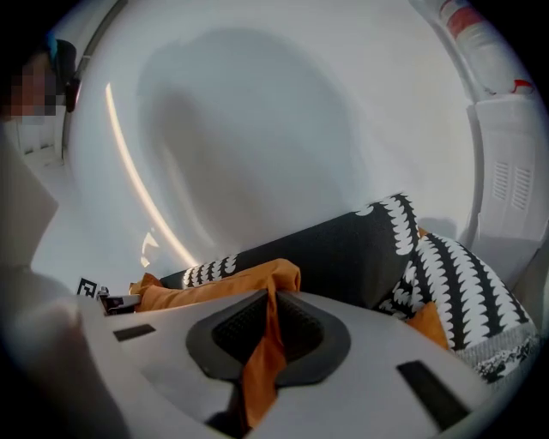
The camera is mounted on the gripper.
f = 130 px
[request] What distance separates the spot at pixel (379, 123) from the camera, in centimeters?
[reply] Around 20.5 cm.
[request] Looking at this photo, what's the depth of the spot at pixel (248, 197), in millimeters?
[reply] About 339 mm.
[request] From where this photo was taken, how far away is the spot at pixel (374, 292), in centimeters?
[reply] Roughly 26.2 cm.
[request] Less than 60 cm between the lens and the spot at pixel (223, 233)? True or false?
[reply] True
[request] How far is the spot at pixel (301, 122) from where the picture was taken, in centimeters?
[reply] 24.0 cm.
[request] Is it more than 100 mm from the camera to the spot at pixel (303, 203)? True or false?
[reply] True
